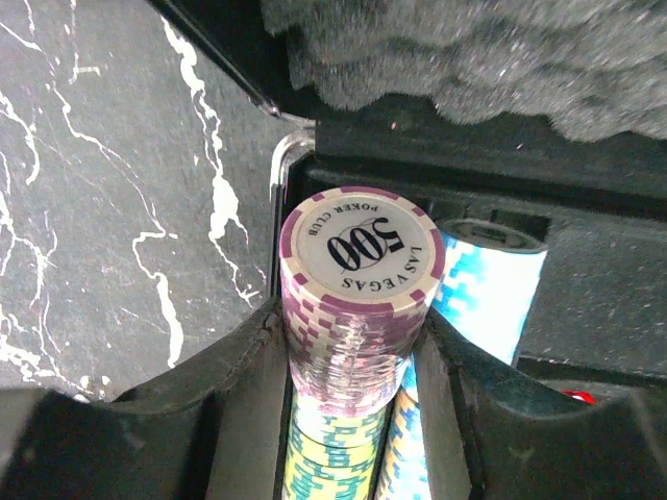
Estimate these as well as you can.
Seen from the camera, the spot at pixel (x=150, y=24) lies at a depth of 17 cm.
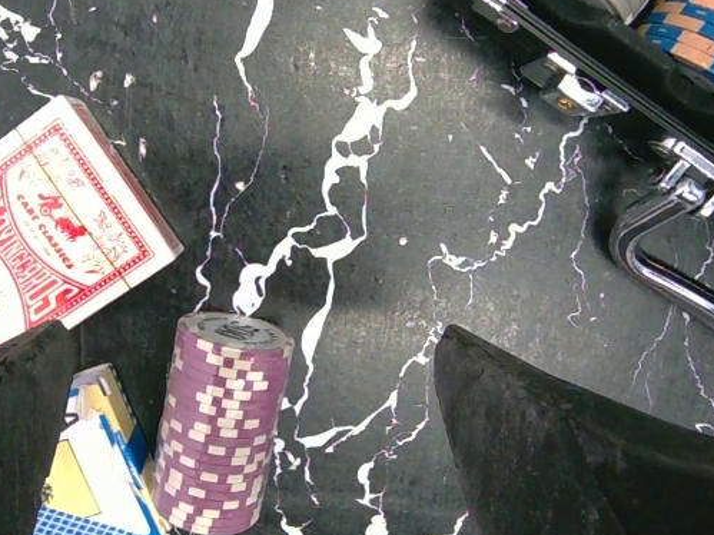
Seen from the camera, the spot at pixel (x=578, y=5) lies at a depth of 18 cm.
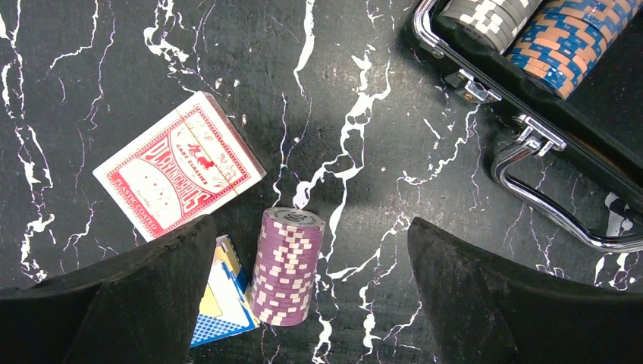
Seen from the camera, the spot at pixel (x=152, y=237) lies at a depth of 22 cm.
